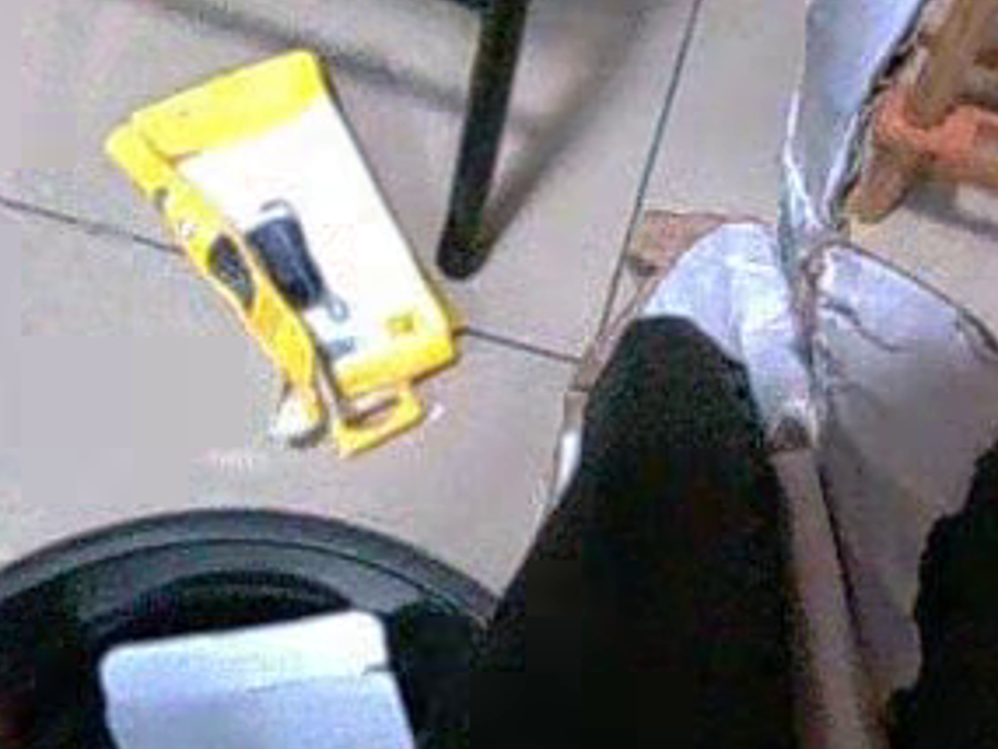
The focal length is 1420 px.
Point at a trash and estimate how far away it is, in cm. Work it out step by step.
Location: (253, 173)
Endpoints: (201, 86), (388, 439)
Size in the image = sqrt((388 - 201)**2 + (439 - 86)**2) = 399 px
Physical size ~ 20.5 cm
Distance = focal length * physical size / size in the image = 1420 * 20.5 / 399 = 73.0 cm
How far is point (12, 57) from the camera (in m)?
0.747
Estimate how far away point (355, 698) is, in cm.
45.1
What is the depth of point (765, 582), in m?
0.064
